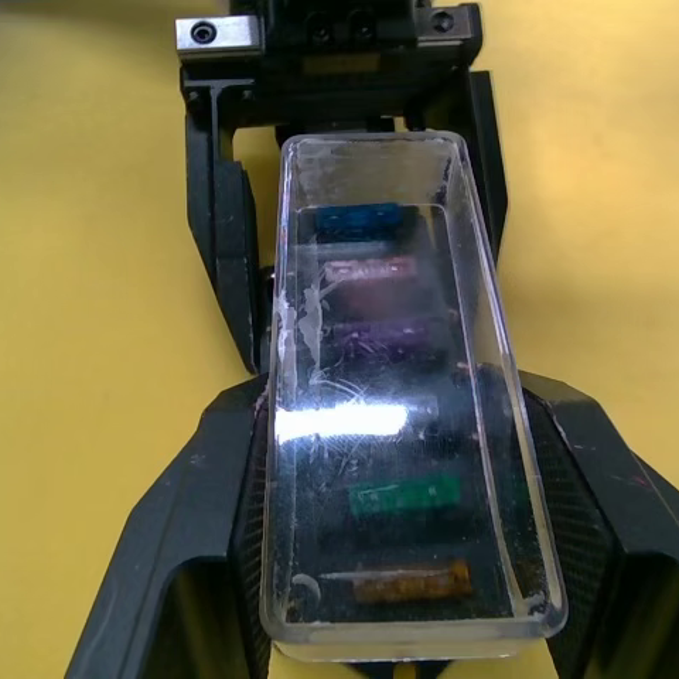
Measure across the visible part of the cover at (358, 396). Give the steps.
Real size ≈ 4.0 cm
Edges: (271, 399), (521, 393)
Apparent size = √((521 - 271)² + (399 - 393)²) = 250 px
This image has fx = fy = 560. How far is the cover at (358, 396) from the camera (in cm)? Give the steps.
Depth = focal length · real size / apparent size = 560 · 4.0 / 250 = 9.0 cm
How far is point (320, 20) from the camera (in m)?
0.126
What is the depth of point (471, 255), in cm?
10.9
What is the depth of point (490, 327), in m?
0.098
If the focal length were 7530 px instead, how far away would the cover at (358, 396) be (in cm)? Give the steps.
Depth = focal length · real size / apparent size = 7530 · 4.0 / 250 = 120.5 cm
